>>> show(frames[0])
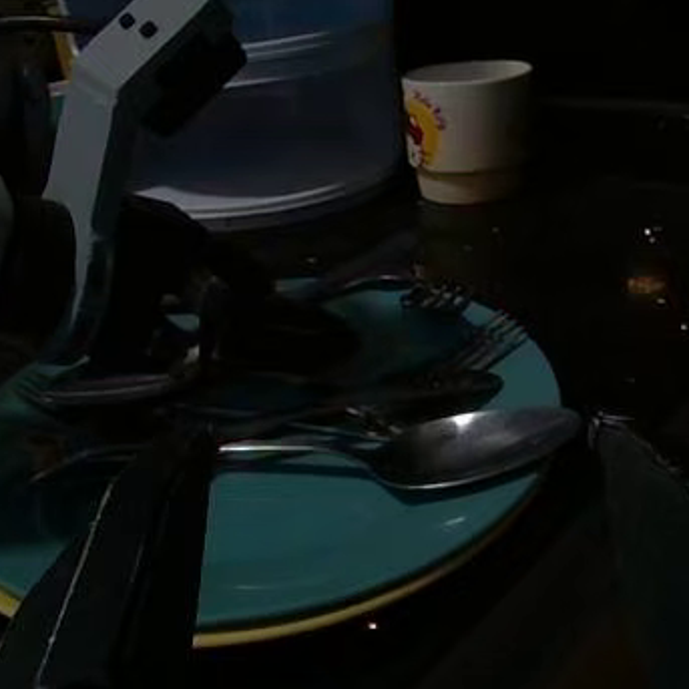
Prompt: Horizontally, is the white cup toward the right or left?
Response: right

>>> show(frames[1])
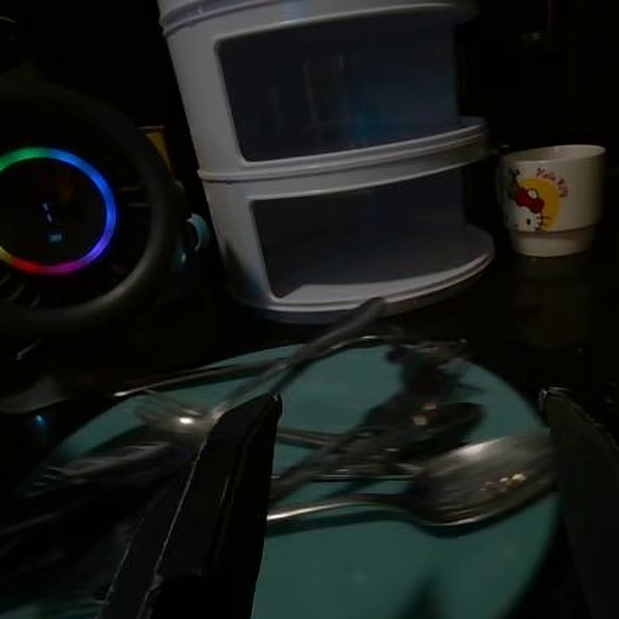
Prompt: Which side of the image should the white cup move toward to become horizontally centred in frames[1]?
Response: left

